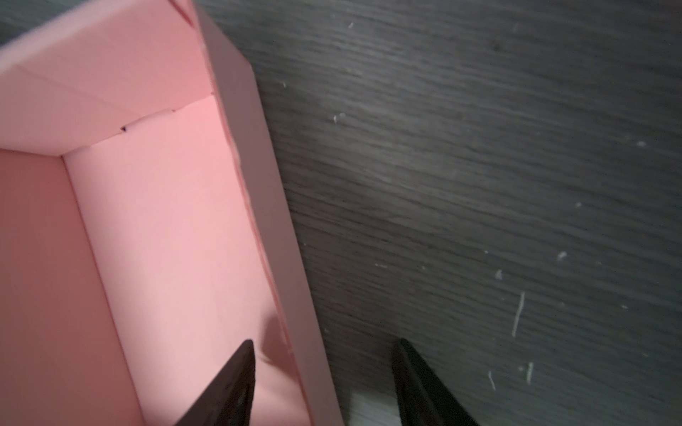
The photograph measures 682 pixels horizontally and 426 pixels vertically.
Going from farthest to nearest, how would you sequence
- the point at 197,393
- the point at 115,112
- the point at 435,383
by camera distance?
the point at 197,393 > the point at 115,112 > the point at 435,383

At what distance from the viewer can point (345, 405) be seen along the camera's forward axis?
10.2cm

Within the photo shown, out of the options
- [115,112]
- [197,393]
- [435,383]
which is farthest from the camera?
[197,393]

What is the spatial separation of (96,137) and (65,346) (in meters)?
0.081

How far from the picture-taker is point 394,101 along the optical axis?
3.49 inches

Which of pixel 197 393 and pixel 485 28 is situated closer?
pixel 485 28

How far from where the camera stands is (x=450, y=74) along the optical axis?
8.5cm

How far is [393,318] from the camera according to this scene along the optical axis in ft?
0.315

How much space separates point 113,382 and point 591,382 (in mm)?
195

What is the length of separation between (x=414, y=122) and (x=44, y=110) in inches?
5.00

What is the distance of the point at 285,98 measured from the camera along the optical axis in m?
0.095

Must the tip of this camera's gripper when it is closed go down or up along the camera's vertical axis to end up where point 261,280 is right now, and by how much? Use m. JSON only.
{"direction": "up", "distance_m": 0.025}

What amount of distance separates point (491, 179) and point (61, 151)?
0.178 meters

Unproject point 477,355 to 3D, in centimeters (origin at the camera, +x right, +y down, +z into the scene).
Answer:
(5.9, 5.1, 9.2)

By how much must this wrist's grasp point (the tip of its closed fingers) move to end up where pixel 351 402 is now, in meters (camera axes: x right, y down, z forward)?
(0.012, 0.024, 0.007)

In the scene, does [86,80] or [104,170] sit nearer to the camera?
[86,80]

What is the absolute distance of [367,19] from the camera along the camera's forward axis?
0.287ft

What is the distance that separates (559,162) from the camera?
3.26 inches

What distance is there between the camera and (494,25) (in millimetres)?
82

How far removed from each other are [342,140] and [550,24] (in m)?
0.077

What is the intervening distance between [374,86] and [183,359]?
137 mm

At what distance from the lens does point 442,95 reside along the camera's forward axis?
0.283ft

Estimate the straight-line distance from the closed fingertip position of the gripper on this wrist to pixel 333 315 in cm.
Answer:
1.3

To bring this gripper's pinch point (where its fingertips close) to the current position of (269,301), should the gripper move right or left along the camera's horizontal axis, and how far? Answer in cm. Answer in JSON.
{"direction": "left", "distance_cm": 2.2}

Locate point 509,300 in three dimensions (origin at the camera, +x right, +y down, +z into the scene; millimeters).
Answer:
(69, 30, 89)

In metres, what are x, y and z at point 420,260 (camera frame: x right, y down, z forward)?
(0.037, 0.017, 0.093)
